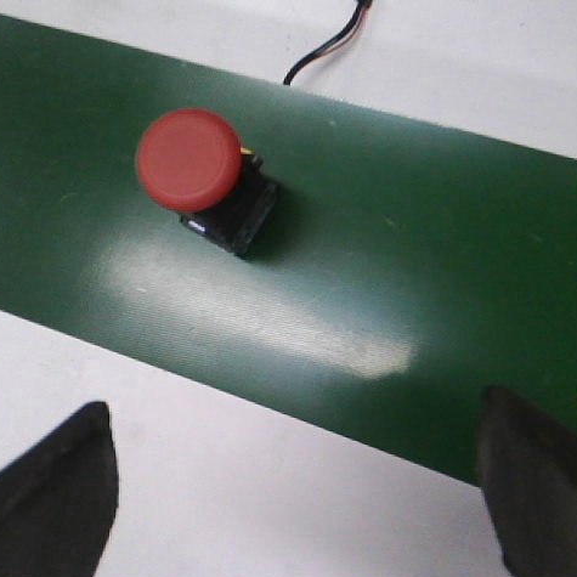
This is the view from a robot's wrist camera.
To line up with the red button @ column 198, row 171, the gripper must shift left.
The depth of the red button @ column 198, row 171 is 18.0 cm.
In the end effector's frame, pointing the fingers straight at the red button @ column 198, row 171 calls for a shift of 3.1 cm to the left and 3.7 cm up.
